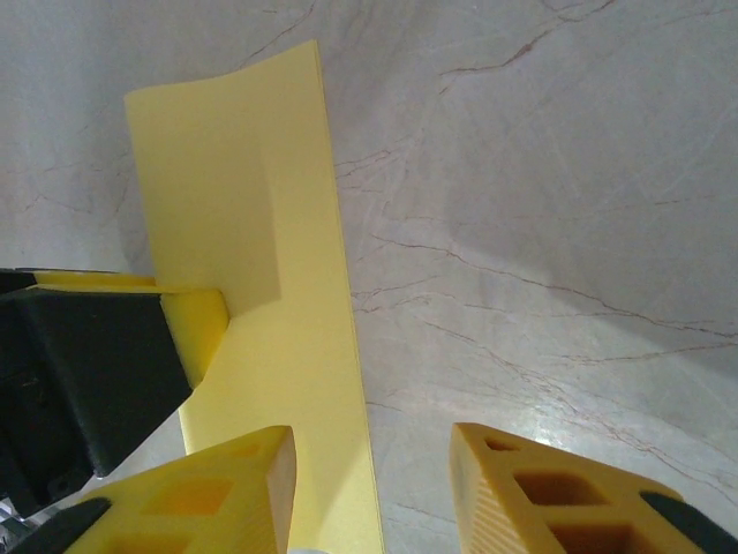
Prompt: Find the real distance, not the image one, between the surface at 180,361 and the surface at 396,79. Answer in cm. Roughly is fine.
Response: About 11 centimeters

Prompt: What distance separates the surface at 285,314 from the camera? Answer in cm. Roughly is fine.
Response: About 18 centimeters

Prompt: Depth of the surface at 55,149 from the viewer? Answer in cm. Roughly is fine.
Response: About 25 centimeters

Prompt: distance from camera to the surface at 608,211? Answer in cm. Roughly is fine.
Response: About 11 centimeters

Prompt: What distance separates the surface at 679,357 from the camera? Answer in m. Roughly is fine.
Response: About 0.11 meters

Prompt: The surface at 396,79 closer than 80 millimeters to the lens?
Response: No

